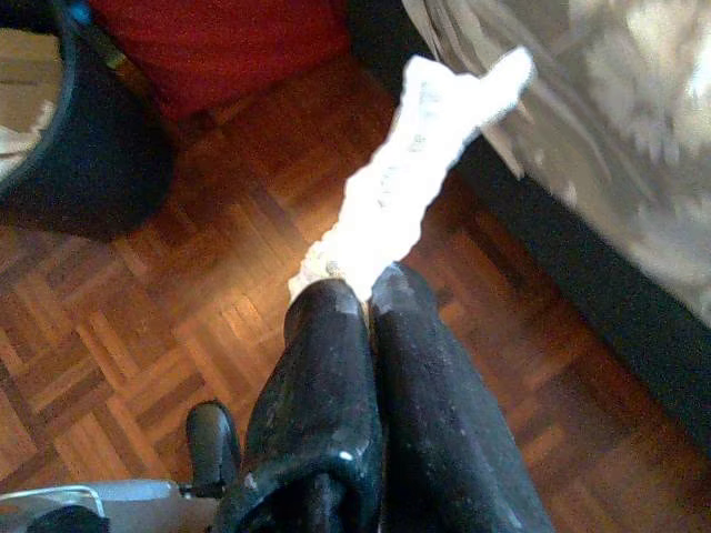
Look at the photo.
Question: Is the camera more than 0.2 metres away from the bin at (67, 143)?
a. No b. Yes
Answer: b.

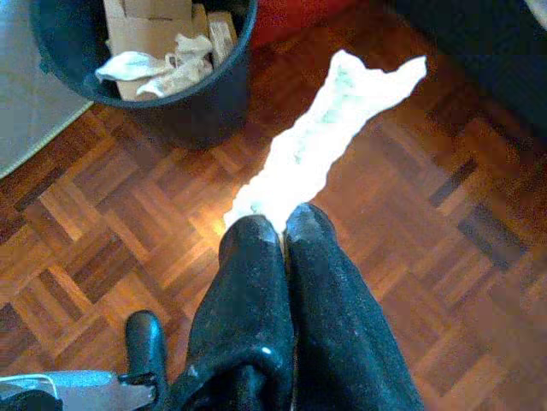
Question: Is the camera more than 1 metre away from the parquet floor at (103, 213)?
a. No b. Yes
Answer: a.

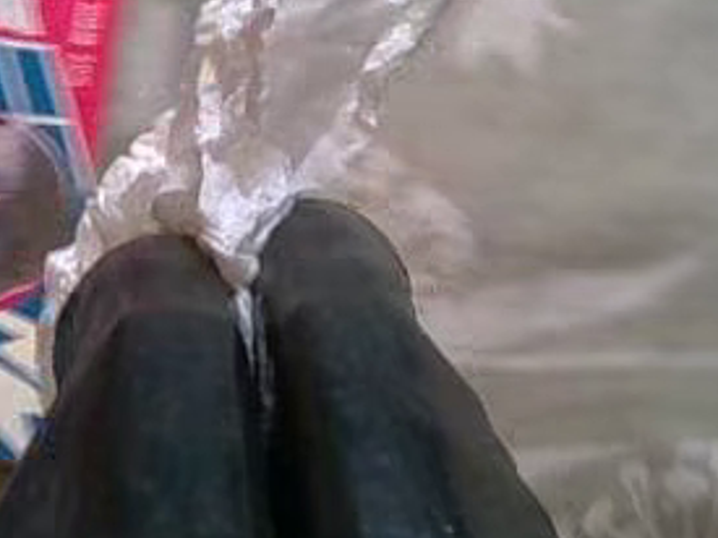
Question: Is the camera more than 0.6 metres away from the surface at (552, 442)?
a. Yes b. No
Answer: b.

